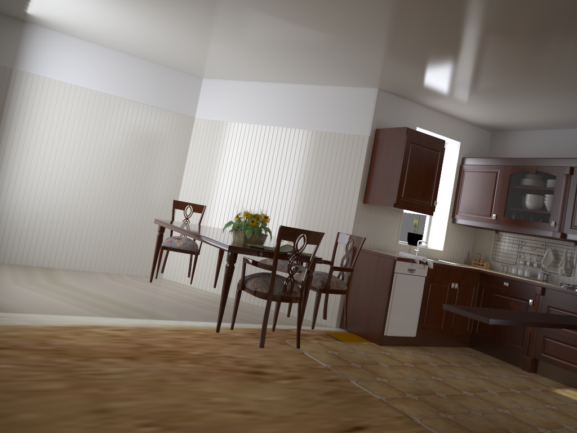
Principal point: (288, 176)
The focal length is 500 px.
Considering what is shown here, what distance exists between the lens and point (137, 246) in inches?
226

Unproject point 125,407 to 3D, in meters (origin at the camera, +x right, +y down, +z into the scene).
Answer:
(-0.76, 1.08, 2.33)

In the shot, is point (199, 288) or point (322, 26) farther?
point (199, 288)

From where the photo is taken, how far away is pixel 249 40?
4383 millimetres

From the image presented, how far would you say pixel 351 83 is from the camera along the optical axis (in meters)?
5.13

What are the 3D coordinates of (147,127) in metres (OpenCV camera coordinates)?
(-1.62, -0.56, 5.75)

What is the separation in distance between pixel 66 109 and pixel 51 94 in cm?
21

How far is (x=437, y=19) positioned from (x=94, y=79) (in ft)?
12.4

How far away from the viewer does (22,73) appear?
5065 mm

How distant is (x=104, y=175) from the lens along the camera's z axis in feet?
18.1

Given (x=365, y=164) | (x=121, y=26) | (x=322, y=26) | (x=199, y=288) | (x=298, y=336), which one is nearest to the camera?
(x=298, y=336)

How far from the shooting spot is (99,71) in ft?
17.9

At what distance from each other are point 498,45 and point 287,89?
256cm

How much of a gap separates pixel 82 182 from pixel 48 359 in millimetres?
2984

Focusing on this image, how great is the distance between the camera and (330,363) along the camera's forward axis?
3624 mm

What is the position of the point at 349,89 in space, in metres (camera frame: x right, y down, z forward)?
(0.64, -0.92, 5.26)

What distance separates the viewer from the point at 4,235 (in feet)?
16.5

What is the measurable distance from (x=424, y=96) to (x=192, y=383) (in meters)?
3.60

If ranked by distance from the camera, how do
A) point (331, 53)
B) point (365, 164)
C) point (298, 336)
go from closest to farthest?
point (298, 336) → point (331, 53) → point (365, 164)

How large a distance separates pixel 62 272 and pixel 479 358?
4.24m

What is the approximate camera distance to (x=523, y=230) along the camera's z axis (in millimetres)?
5020

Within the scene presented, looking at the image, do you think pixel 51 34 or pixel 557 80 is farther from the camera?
pixel 51 34

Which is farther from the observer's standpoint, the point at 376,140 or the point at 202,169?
the point at 202,169
